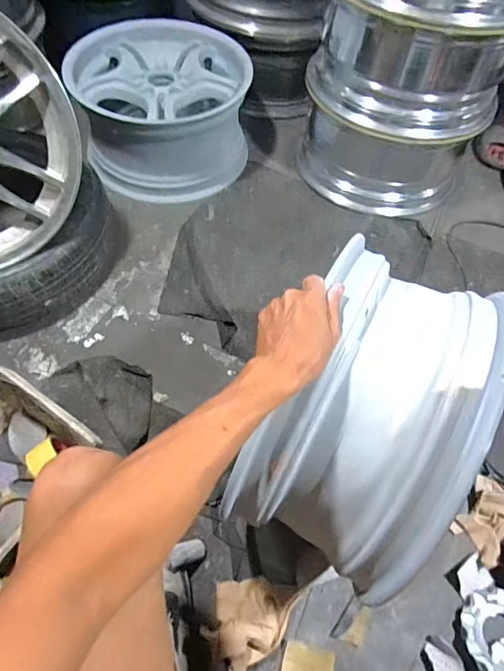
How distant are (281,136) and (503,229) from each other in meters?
0.672

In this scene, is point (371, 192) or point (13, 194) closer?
point (13, 194)

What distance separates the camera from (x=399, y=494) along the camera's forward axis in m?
0.449

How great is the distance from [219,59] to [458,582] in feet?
4.291

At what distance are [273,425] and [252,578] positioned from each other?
0.384 metres

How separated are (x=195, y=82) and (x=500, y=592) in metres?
1.252

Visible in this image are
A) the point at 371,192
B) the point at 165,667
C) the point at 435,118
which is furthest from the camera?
the point at 371,192

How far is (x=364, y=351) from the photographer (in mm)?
486

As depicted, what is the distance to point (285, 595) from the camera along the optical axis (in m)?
0.718

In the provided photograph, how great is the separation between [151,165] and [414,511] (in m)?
1.051

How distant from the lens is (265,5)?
120.0 centimetres

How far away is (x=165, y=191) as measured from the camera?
1.207 meters

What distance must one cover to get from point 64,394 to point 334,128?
912mm

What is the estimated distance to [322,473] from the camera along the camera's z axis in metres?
0.486

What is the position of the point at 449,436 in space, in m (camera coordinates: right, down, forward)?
(0.197, 0.101, 0.436)

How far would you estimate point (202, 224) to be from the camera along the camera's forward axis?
1120mm

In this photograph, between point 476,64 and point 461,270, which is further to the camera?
point 461,270

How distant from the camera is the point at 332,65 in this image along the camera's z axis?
1015 millimetres

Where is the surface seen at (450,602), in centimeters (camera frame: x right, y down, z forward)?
(33.0, 44.3, 72.4)

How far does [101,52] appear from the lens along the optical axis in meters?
1.130

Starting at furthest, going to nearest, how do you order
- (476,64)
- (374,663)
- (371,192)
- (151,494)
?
(371,192)
(476,64)
(374,663)
(151,494)

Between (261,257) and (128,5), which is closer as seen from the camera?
(261,257)

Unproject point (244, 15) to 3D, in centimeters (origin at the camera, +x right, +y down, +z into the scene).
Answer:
(-2.2, -90.9, 123.8)
